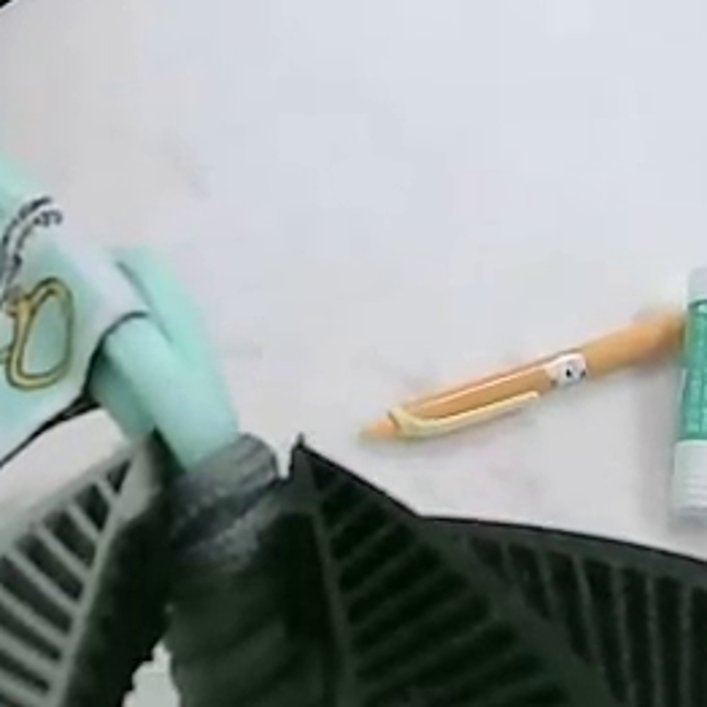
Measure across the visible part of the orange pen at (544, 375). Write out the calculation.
Physical span ≈ 11.7 cm
Edge pixels: (369, 438), (684, 326)
Span in pixels = √((684 - 369)² + (438 - 326)²) = 334 px
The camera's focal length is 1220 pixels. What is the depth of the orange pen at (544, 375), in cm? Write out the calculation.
Depth = focal length × physical span / span in pixels = 1220 × 11.7 / 334 = 42.7 cm
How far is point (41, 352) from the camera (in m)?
0.14
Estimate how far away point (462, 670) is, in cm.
9.2
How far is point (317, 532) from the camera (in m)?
0.12
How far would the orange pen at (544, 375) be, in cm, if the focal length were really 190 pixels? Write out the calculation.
Depth = focal length × physical span / span in pixels = 190 × 11.7 / 334 = 6.7 cm
